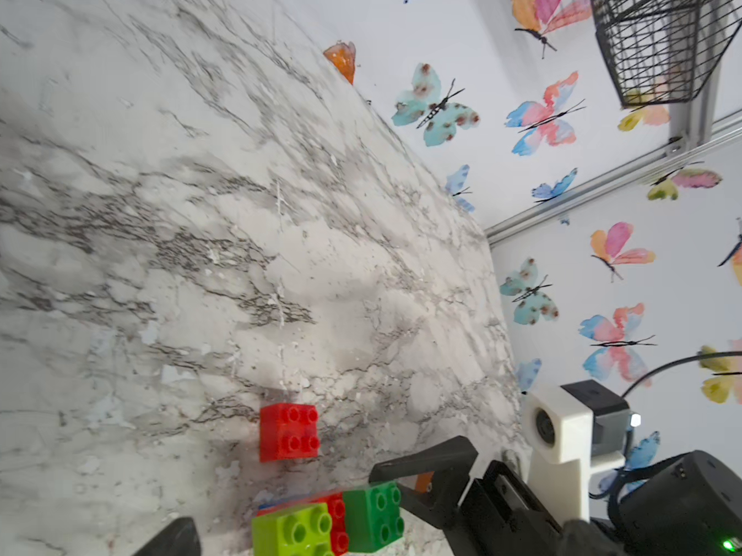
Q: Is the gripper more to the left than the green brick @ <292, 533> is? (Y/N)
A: N
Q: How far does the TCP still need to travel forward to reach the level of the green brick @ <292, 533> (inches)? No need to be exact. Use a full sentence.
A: Along the gripper's pointing direction, the green brick @ <292, 533> lies ahead of the fingertips by 2 in.
